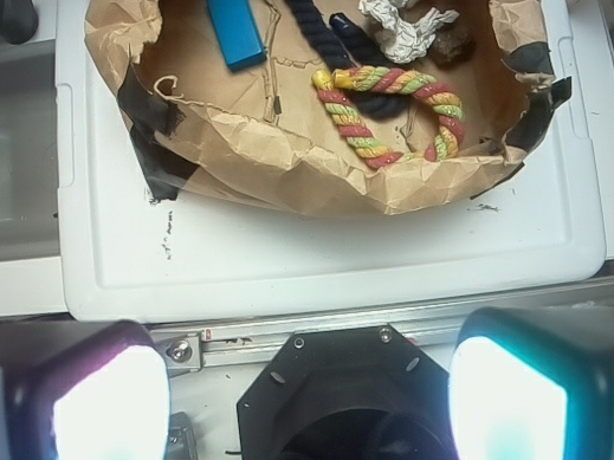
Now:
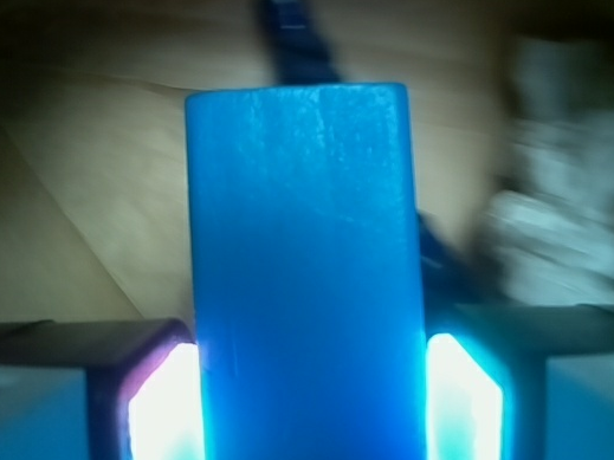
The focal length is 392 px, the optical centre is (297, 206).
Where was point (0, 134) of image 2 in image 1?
[179, 18]
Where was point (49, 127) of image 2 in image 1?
[196, 12]
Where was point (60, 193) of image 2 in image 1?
[207, 33]
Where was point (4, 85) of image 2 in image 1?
[175, 1]
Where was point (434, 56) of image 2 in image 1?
out of view
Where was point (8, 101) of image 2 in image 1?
[179, 6]
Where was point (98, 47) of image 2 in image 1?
out of view
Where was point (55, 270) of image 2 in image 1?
[210, 60]
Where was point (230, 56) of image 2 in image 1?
out of view
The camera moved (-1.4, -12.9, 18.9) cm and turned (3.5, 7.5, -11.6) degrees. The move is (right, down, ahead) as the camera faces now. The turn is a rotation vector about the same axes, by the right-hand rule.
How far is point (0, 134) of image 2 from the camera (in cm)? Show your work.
Same point in image 1: (179, 18)
Lens distortion: too large to triangulate
Depth by eye ≈ 11.1 cm
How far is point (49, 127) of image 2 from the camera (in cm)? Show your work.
Same point in image 1: (196, 12)
Lens distortion: too large to triangulate
Depth by eye ≈ 11.3 cm
